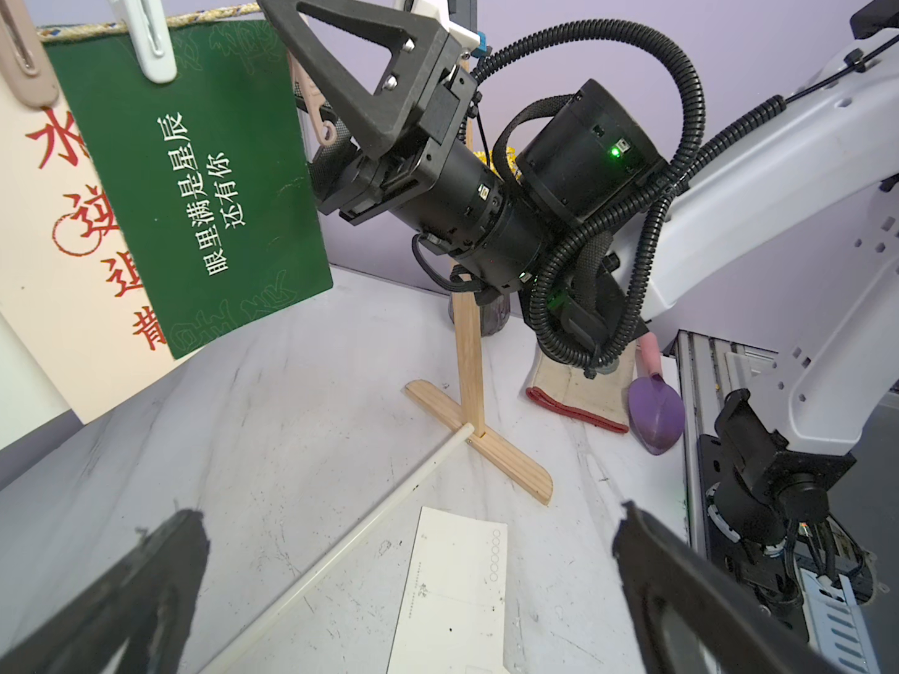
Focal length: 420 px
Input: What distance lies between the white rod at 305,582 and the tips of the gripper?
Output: 0.375 meters
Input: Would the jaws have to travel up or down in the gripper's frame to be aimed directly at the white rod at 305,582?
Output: down
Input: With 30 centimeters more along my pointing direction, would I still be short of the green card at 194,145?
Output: nope
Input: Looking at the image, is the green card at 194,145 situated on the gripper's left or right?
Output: left
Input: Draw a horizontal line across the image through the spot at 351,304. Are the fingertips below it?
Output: yep
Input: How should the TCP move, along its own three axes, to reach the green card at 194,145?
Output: 0.107 meters to the left, 0.059 meters up, 0.147 meters forward
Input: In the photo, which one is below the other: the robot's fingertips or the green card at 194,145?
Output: the robot's fingertips
